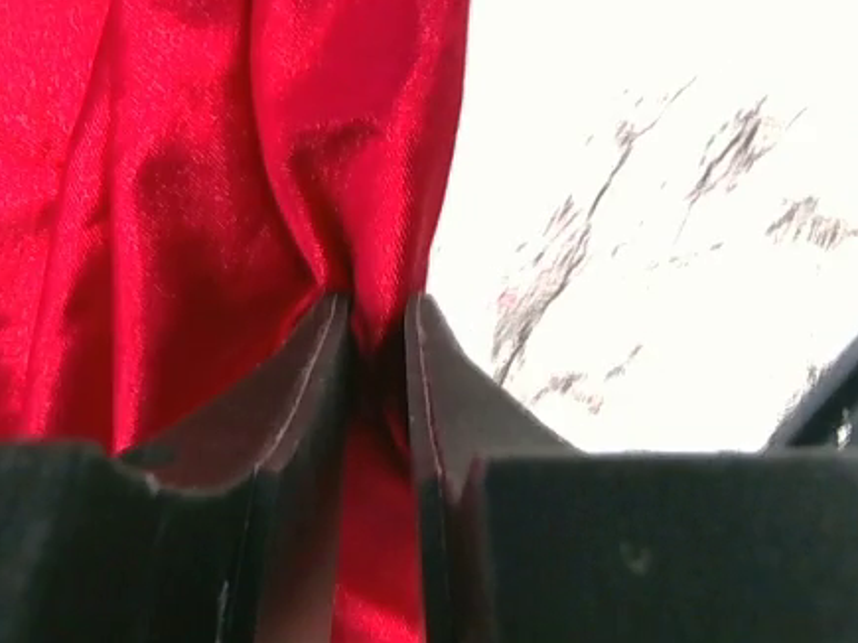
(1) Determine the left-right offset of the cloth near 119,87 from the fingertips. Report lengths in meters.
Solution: It's 0.044 m left.
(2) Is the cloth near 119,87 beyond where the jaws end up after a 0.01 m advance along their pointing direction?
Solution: Yes
